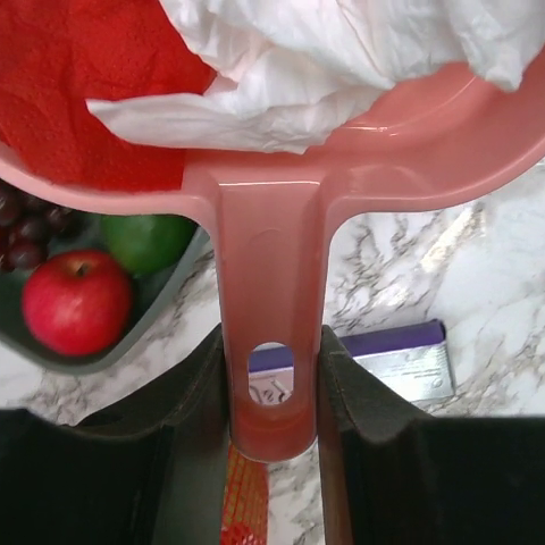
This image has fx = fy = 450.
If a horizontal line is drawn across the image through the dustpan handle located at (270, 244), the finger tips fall below it.
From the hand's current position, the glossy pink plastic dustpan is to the right.
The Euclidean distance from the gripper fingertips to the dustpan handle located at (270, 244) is 5 cm.
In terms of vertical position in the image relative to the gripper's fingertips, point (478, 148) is further up.
